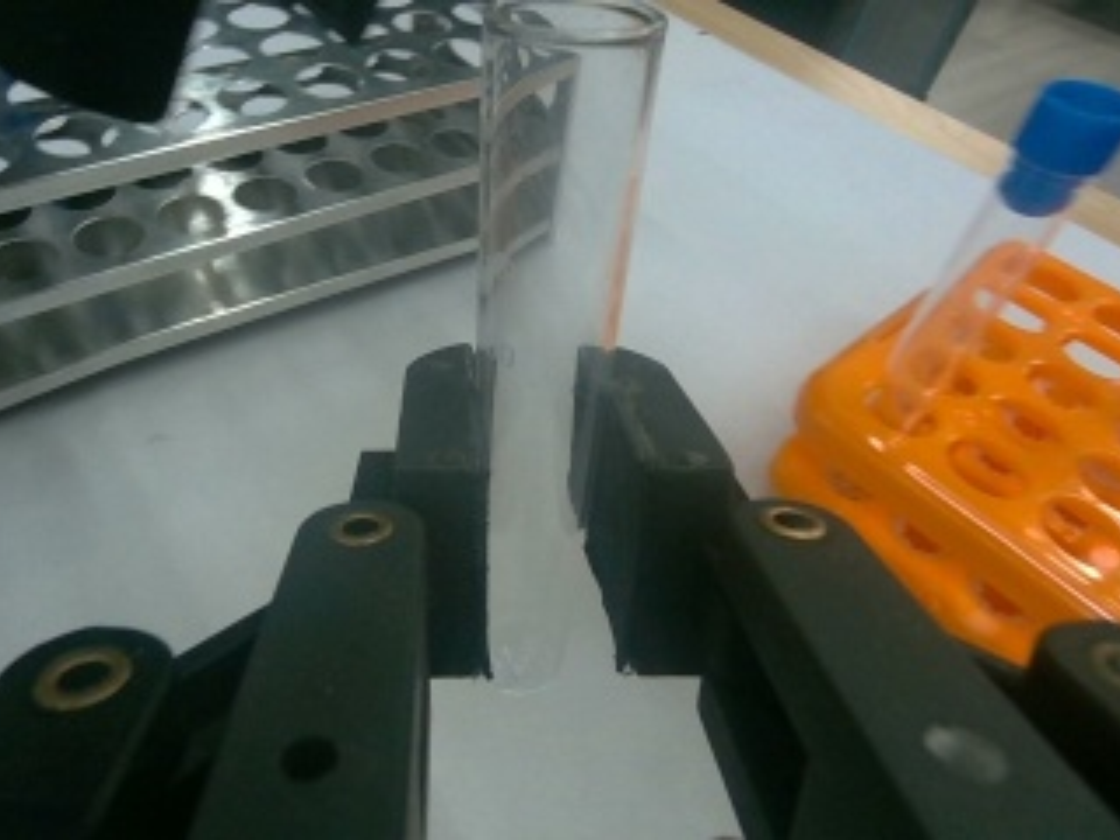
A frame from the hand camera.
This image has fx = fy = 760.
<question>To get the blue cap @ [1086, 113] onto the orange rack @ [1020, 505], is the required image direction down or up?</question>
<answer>down</answer>
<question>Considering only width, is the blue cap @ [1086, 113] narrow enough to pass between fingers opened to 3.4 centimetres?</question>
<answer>yes</answer>
